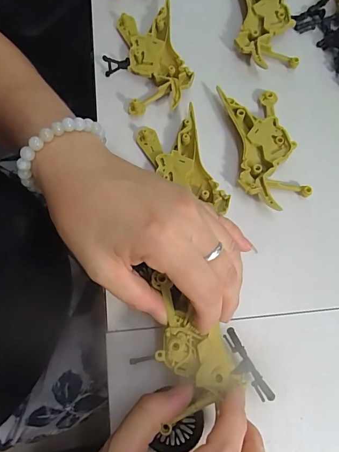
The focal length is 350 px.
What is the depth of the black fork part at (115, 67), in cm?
28.0
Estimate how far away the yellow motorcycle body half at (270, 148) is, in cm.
26.7
